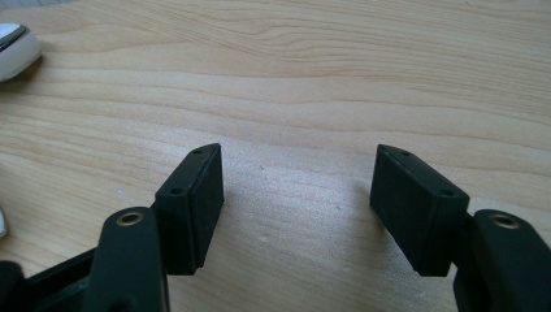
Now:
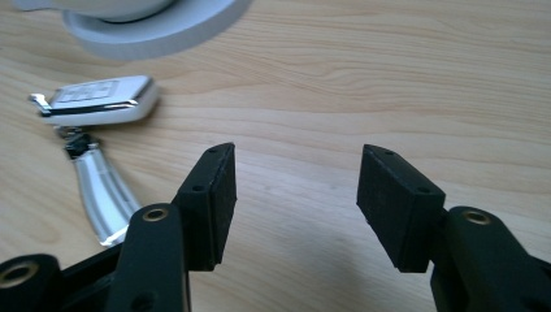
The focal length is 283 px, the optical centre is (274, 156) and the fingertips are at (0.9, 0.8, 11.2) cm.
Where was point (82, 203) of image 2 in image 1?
out of view
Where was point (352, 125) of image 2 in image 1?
[289, 92]
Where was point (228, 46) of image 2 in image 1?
out of view
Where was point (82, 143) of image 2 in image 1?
out of view
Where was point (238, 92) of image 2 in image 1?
[151, 52]
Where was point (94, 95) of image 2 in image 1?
out of view
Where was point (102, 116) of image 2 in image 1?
out of view
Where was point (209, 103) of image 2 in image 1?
[112, 64]
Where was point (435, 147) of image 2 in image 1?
[384, 118]
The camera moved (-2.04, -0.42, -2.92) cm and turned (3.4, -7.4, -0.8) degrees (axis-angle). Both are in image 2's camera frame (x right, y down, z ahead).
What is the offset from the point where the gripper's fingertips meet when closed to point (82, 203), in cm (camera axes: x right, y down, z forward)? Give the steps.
Match in image 1: out of view, so can't triangulate
Depth ≈ 14.1 cm
Right of the camera = (x - centre x) × depth / focal length = (82 - 274) × 14.1 / 283 = -9.6 cm
Down from the camera = (y - centre y) × depth / focal length = (203 - 156) × 14.1 / 283 = 2.3 cm
Offset = (right, down, depth) - fingertips = (-9.6, 2.3, 14.1) - (0.9, 0.8, 11.2) = (-10.5, 1.5, 2.9) cm
Between the fingers? no
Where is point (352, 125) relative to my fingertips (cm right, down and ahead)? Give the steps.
Match in image 1: (289, 92)
Lens distortion: small
With the camera's turn undone = (289, 92) rotated by (-3.4, 7.4, 0.8) degrees = (327, 109)
Disparity in x = 327 - 352 = -25 px
Pixels from centre = 327 - 274 = 53 px
Depth = (focal length × move right - pixels from centre × move ahead) / disparity = (283 × (-2.04) - 53 × (-2.92)) / (-25) = (-577.32 - (-154.76)) / (-25) = -422.56 / (-25) = 16.9 cm
Right of the camera = (x - centre x) × depth / focal length = (352 - 274) × 16.9 / 283 = 4.7 cm
Down from the camera = (y - centre y) × depth / focal length = (125 - 156) × 16.9 / 283 = -1.9 cm
Offset = (right, down, depth) - fingertips = (4.7, -1.9, 16.9) - (0.9, 0.8, 11.2) = (3.8, -2.7, 5.7) cm
Between the fingers? no
